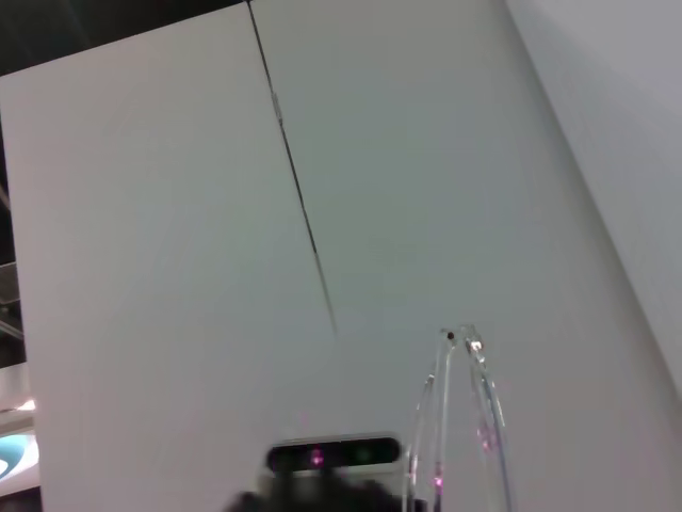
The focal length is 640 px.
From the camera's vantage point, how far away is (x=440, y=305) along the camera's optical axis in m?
0.78

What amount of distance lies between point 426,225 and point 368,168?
0.11m

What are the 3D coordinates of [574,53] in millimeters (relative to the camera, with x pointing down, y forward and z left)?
(-239, 764, -266)

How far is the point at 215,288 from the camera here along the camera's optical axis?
2.653 feet

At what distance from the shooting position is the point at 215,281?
81.2cm

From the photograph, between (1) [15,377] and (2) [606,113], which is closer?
(2) [606,113]

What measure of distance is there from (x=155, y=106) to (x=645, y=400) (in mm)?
720

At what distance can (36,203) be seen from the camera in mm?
869

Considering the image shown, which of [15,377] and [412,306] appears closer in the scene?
[412,306]

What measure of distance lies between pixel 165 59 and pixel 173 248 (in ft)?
0.91

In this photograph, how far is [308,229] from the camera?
0.82 metres

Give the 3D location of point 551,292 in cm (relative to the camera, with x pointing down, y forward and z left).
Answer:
(4.2, 77.5, -24.3)

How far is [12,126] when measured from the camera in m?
0.91

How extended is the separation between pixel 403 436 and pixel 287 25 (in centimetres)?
57.4

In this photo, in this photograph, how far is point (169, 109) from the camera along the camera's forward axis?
2.897 ft

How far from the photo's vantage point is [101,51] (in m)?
0.92

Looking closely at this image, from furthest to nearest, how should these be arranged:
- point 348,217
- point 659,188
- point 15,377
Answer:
point 15,377, point 348,217, point 659,188
